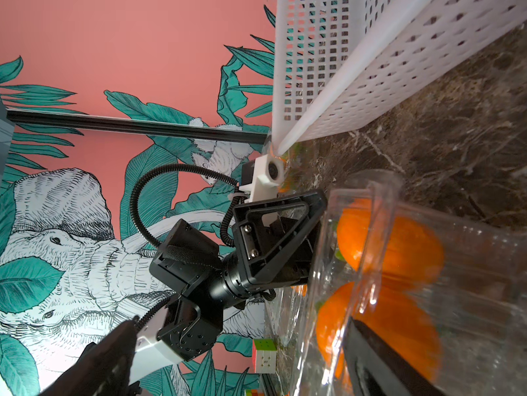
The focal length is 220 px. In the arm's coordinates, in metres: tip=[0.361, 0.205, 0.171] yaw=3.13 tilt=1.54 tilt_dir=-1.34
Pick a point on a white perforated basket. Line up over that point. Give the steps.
White perforated basket: pixel (359, 52)
Going straight down, the gripper lands: right of the picture
Error right in the picture ≈ 0.089 m (measured parallel to the ground, though from here the point appears left of the landing spot)
Error up in the picture ≈ 0.087 m
Picture right, in the arm's axes = (cos(yaw), sin(yaw)) = (cos(3.13), sin(3.13)) = (-1.000, 0.012)
Picture up, in the arm's axes = (-sin(yaw), cos(yaw)) = (-0.012, -1.000)
Move = error right * picture right + error up * picture up = 0.089 * (-1.000, 0.012) + 0.087 * (-0.012, -1.000) = (-0.090, -0.086) m
New position = tip + move = (0.361, 0.205) + (-0.090, -0.086) = (0.271, 0.119) m
Distance to move = sqrt((-0.090)^2 + (-0.086)^2) = 0.124 m
Already lined up (within 0.02 m)? 0.124 >= 0.02, so no
